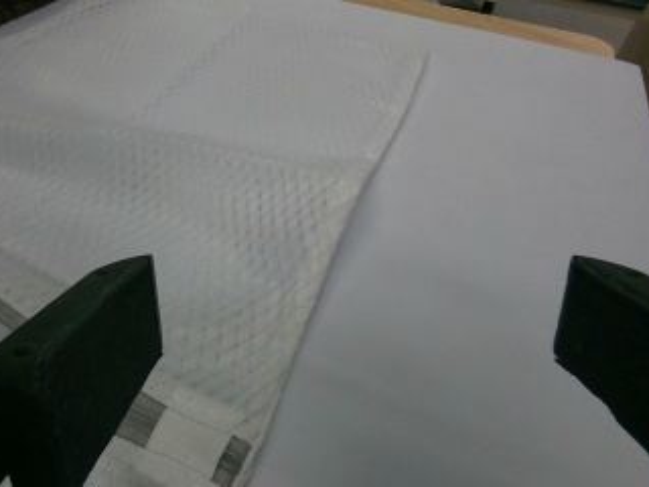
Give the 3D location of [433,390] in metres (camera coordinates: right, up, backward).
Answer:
(0.039, -0.054, -0.161)

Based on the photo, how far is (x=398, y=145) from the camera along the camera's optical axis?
0.256 metres

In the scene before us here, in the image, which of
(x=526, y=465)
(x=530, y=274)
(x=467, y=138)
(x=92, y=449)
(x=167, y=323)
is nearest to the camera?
(x=92, y=449)

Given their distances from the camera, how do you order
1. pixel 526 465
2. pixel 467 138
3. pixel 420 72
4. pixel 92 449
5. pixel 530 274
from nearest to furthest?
pixel 92 449 → pixel 526 465 → pixel 530 274 → pixel 467 138 → pixel 420 72

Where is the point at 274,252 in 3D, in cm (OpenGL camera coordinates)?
(-2.2, -0.4, -19.6)

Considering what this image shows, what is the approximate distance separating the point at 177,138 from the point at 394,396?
0.179 m

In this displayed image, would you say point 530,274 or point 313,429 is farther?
point 530,274

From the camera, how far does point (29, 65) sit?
286 mm

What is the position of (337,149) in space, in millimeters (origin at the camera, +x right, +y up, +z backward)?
(7, 53, -249)

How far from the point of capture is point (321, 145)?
0.823ft

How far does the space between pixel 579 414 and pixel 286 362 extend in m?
0.106

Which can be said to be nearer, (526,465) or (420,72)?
(526,465)

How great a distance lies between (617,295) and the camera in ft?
0.255

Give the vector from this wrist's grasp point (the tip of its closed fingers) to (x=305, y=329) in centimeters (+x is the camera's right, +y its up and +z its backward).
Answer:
(-1.5, -2.8, -6.1)

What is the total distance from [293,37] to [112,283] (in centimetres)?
30.7

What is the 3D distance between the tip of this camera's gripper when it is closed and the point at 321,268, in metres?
0.080

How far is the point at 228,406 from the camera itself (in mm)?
151

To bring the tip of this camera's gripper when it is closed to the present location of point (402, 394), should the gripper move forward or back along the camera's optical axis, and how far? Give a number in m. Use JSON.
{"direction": "forward", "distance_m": 0.047}

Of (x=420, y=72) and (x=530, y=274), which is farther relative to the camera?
(x=420, y=72)

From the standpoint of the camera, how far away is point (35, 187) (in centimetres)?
21.5

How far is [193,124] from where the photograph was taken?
256mm

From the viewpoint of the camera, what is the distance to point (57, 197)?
21.1cm

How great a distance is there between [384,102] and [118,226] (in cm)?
17.7

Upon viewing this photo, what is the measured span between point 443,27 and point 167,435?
35.9cm

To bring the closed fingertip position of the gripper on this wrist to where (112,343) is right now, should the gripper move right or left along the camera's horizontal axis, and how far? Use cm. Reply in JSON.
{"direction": "left", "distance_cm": 4.3}

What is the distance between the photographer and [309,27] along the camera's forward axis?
13.75 inches

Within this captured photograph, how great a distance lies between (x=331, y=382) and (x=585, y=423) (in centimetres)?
9.0
